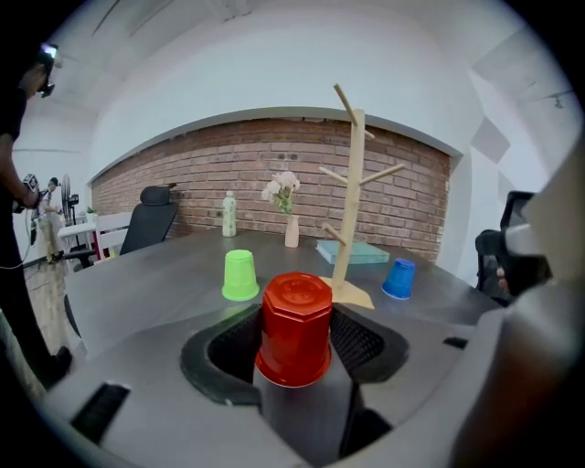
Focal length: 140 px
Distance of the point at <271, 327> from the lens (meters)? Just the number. 0.080
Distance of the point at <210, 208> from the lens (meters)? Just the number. 0.834
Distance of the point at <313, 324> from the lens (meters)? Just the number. 0.075
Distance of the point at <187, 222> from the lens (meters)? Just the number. 0.877
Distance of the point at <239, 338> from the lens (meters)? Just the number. 0.064
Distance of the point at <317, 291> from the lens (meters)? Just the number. 0.094
